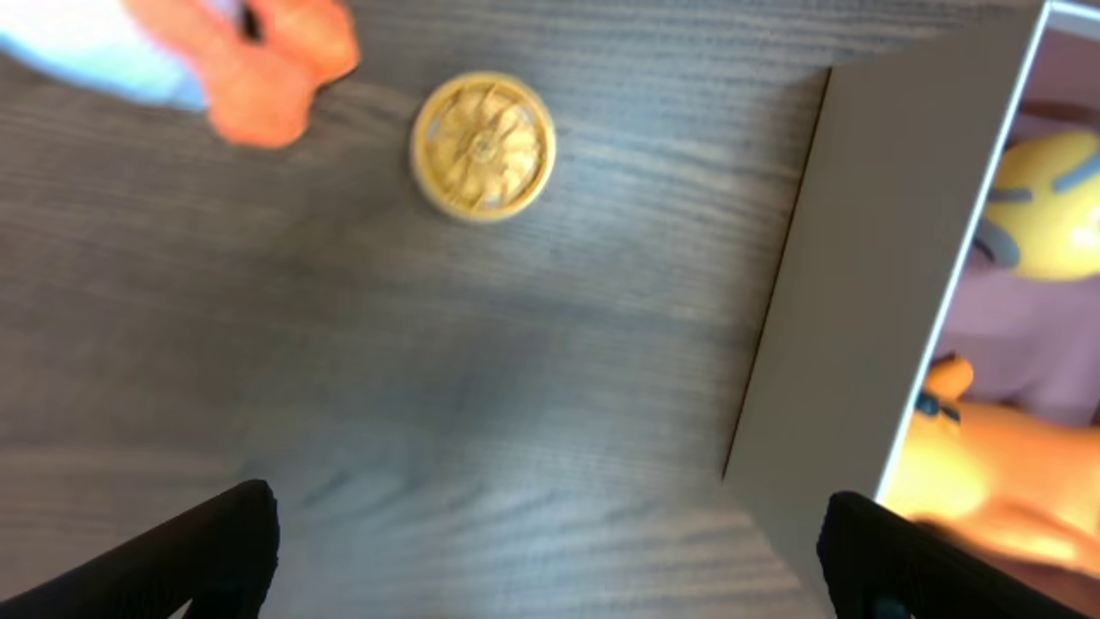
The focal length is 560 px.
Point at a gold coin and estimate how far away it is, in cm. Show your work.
Pixel: (483, 145)
Edges: (482, 73), (482, 222)
Size in pixels = 222 - 73 = 149 px
Actual size ≈ 5.1 cm
Depth = focal length * actual size / size in pixels = 560 * 5.1 / 149 = 19.2 cm
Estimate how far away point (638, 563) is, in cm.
27.4
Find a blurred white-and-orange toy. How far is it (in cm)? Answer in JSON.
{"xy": [260, 78], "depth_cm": 16.4}
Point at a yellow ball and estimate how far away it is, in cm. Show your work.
Pixel: (1052, 207)
Edges: (1037, 138), (1037, 277)
Size in pixels = 277 - 138 = 139 px
Actual size ≈ 5.3 cm
Depth = focal length * actual size / size in pixels = 560 * 5.3 / 139 = 21.4 cm
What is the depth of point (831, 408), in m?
0.194
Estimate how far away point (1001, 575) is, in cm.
6.6
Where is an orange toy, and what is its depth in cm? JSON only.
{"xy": [1014, 490], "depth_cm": 21.2}
